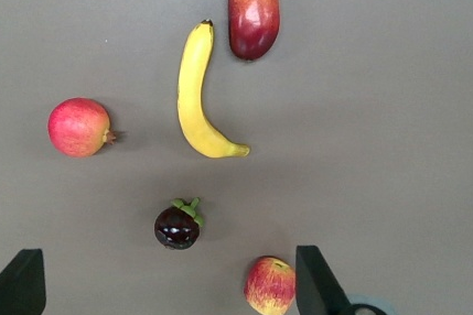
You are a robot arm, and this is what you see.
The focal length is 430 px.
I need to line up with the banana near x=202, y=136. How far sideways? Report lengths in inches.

right: 0.5 inches

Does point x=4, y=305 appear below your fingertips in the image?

yep

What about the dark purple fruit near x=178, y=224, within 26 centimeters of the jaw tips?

nope

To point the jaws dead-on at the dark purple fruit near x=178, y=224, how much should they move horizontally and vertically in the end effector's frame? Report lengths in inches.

left: 0.8 inches, down: 5.6 inches

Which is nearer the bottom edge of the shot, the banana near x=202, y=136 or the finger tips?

the finger tips

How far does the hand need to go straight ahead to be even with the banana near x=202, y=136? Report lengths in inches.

15.6 inches

